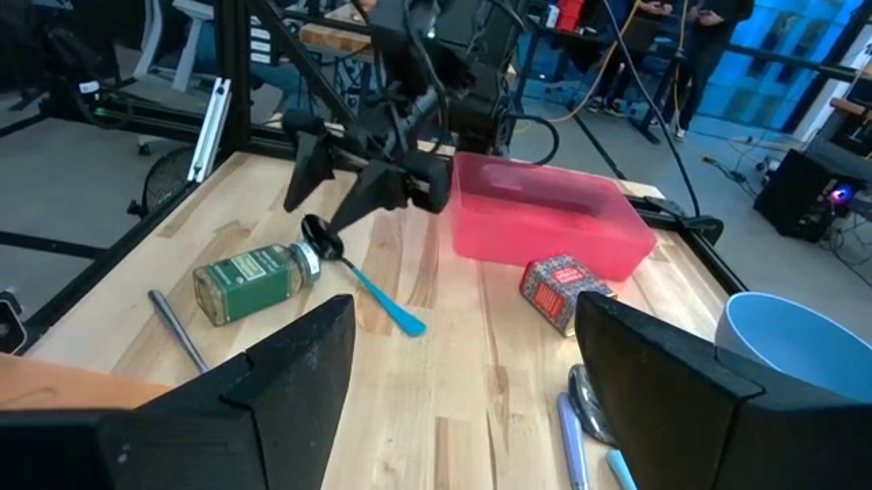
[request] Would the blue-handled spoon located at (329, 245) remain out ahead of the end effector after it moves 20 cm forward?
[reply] yes
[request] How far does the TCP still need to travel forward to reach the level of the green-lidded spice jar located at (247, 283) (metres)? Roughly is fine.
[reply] Estimated 0.25 m.
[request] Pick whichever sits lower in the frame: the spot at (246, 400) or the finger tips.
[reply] In the frame, the spot at (246, 400) appears lower than the finger tips.
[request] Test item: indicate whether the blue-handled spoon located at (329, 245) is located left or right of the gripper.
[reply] My answer: left.
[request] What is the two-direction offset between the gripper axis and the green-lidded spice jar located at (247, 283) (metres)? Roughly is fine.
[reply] You'd move 0.17 m left and 0.11 m down.
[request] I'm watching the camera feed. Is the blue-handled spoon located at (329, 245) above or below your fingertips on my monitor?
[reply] The blue-handled spoon located at (329, 245) appears above the fingertips in the picture.
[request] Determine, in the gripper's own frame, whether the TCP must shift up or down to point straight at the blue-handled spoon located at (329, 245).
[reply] Move the gripper down.
